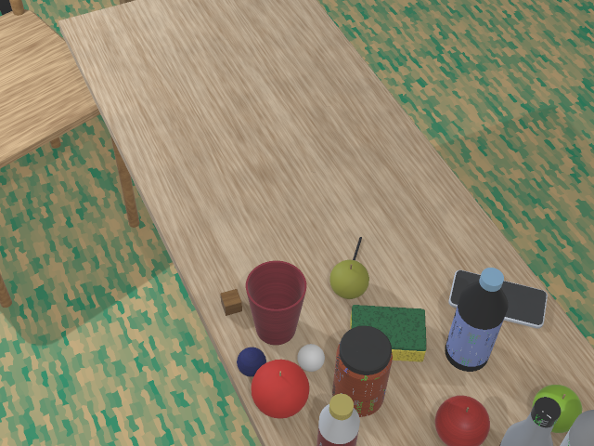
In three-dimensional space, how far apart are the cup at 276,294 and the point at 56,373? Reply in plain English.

0.91m

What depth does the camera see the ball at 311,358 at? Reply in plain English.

Approximately 1.24m.

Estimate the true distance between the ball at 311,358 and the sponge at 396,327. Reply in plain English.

I'd say 0.14m.

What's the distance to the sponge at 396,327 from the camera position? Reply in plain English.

Around 1.27m.

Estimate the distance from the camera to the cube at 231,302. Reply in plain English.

Depth: 1.31m.

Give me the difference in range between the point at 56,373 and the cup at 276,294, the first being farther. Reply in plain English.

The point at 56,373 is 0.70m farther back.

